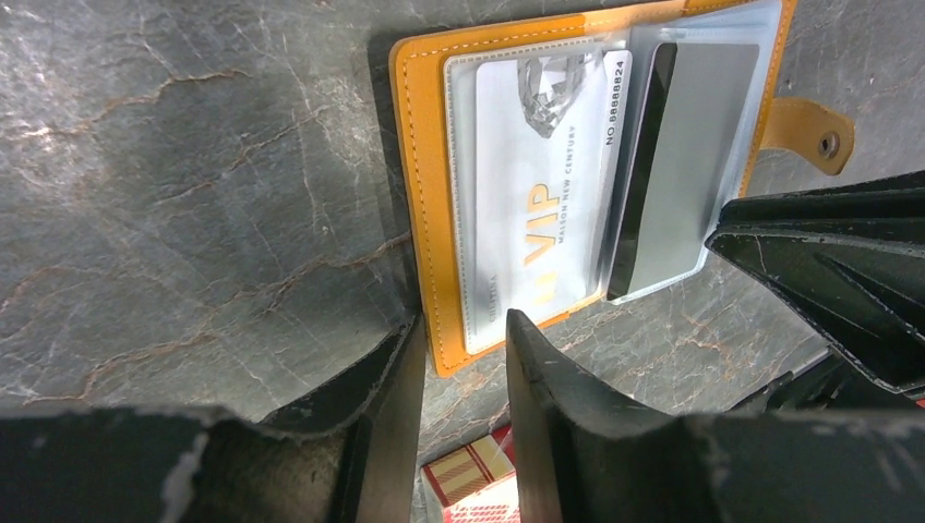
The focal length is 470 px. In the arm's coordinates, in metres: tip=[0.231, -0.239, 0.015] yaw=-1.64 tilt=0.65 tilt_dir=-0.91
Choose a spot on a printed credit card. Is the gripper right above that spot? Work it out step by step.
Printed credit card: pixel (550, 106)
Going straight down, the gripper lands at: (463, 321)
Gap right in the picture ≈ 0.025 m
Gap up in the picture ≈ 0.064 m
Picture right, in the arm's axes = (cos(yaw), sin(yaw)) = (cos(-1.64), sin(-1.64)) = (-0.069, -0.998)
Picture up, in the arm's axes = (-sin(yaw), cos(yaw)) = (0.998, -0.069)
Move = gap right · picture right + gap up · picture up = 0.025 · (-0.069, -0.998) + 0.064 · (0.998, -0.069) = (0.062, -0.029) m
Goal = tip + move = (0.231, -0.239) + (0.062, -0.029) = (0.293, -0.268) m
Distance to move = √(0.062² + (-0.029)²) = 0.068 m
Lined up (within 0.02 m)? 0.068 ≥ 0.02, so no
